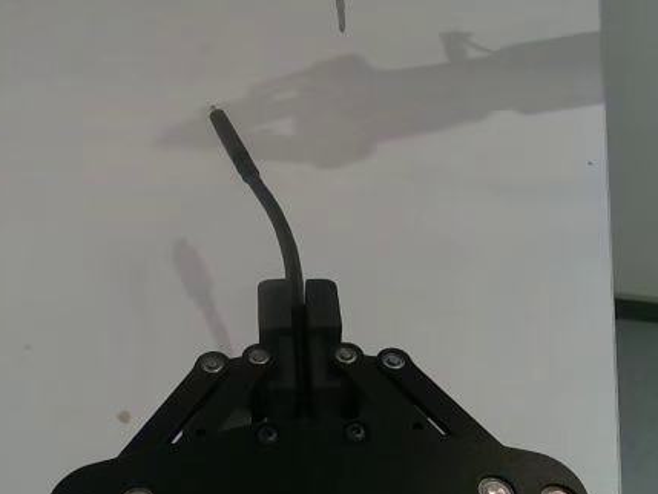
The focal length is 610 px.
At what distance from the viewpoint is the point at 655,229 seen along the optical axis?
1140 mm

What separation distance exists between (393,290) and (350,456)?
166 millimetres

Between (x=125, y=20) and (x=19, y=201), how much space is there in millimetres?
193

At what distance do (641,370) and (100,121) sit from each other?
1.19 meters

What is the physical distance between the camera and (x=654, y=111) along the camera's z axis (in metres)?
0.97

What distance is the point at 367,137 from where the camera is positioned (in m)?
0.34

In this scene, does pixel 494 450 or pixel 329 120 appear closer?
pixel 494 450

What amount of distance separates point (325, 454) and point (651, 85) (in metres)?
1.00

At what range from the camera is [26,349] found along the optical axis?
0.905ft

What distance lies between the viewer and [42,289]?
29.8cm

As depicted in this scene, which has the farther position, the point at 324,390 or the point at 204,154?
the point at 204,154

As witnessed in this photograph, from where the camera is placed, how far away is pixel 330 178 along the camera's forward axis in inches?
12.74

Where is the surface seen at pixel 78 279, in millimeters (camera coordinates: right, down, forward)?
(-128, 17, 299)

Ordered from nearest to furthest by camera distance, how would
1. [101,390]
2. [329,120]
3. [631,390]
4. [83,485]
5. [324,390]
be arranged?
[83,485], [324,390], [101,390], [329,120], [631,390]

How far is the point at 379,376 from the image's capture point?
0.479 ft

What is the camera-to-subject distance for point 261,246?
0.30 meters

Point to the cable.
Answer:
(278,218)

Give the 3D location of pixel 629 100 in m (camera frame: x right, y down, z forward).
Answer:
(0.463, -0.226, 0.974)
